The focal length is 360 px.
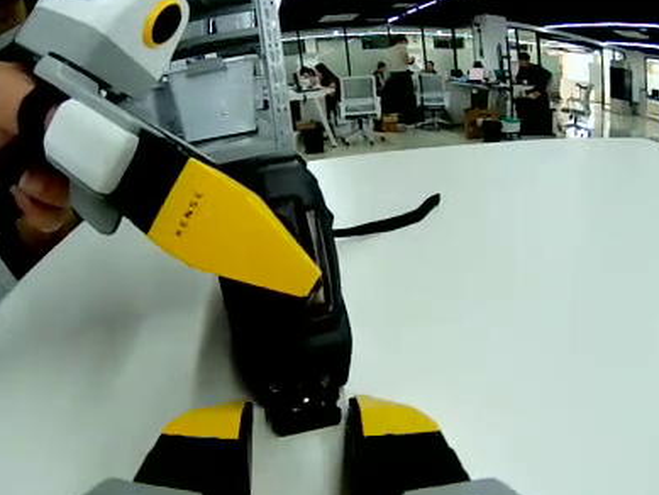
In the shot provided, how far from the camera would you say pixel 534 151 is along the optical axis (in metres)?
0.478

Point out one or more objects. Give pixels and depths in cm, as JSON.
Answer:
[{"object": "little hook", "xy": [300, 409], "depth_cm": 11.6}]

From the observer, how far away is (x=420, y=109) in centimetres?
456.5

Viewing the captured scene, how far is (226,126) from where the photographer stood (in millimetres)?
1059

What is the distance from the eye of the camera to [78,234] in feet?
1.106

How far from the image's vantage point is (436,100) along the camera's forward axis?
14.634ft

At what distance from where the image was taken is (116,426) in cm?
11.6

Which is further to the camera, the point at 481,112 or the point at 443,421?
the point at 481,112

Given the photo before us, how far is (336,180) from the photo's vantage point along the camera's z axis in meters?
0.407

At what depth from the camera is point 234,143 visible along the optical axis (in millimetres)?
992

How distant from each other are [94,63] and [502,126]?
4372mm

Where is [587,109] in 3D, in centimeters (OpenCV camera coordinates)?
(365.1, -184.8, 378.4)

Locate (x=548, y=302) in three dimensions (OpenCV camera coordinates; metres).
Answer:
(0.118, 0.031, 0.167)

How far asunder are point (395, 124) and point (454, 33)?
2368 mm

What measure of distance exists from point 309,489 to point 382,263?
15.1 centimetres

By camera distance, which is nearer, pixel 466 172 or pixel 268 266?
pixel 268 266

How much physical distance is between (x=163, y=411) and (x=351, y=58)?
5.891 m

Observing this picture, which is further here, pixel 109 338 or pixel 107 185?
pixel 109 338
